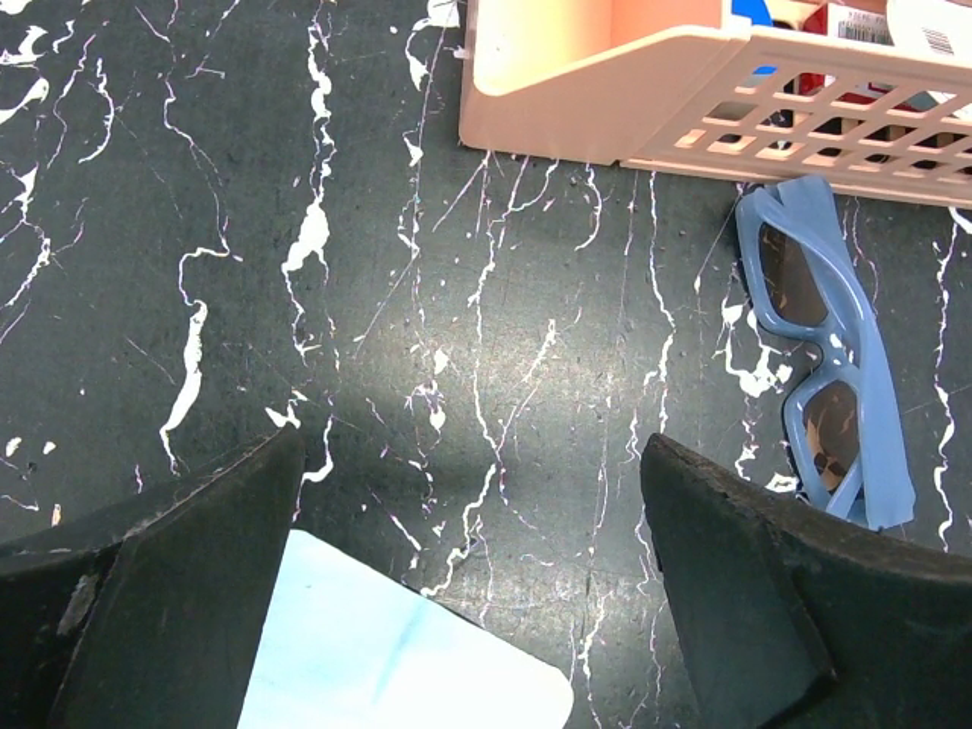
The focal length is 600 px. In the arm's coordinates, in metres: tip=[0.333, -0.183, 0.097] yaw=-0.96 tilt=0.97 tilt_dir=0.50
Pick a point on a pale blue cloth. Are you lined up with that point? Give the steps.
Pale blue cloth: at (359, 653)
Going straight down, the gripper lands at: (437, 435)
Offset right in the image ≈ -0.028 m
Offset up in the image ≈ -0.080 m
Image right, in the arm's axes = (cos(yaw), sin(yaw)) = (cos(-0.96), sin(-0.96)) = (0.574, -0.819)
Image up, in the arm's axes = (-sin(yaw), cos(yaw)) = (0.819, 0.574)
Move = offset right × image right + offset up × image up = -0.028 × (0.574, -0.819) + (-0.080) × (0.819, 0.574) = (-0.082, -0.023) m
Goal = tip + move = (0.333, -0.183) + (-0.082, -0.023) = (0.251, -0.206) m
Length of the move = √((-0.082)² + (-0.023)²) = 0.085 m
Lined up (within 0.02 m)? 0.085 ≥ 0.02, so no
